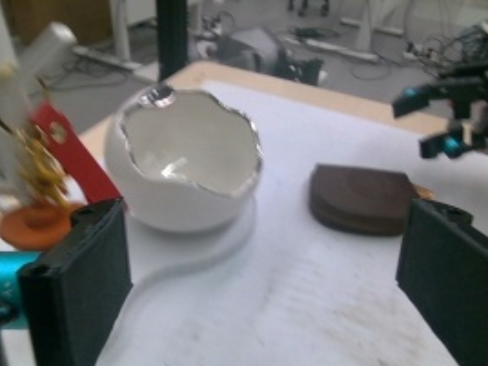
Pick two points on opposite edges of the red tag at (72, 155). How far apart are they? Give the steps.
Actual span ≈ 1.4 cm
Edges: (60, 164), (84, 147)
Apparent span = sqrt((84 - 60)^2 + (164 - 147)^2) = 29 px
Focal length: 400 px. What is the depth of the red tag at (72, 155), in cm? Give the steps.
Depth = focal length * actual span / apparent span = 400 * 1.4 / 29 = 19.3 cm
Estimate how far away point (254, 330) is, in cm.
29.8
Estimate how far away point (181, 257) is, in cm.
33.0
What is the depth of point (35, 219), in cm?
18.9
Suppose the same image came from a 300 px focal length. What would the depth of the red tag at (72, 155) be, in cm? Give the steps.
Depth = focal length * actual span / apparent span = 300 * 1.4 / 29 = 14.5 cm
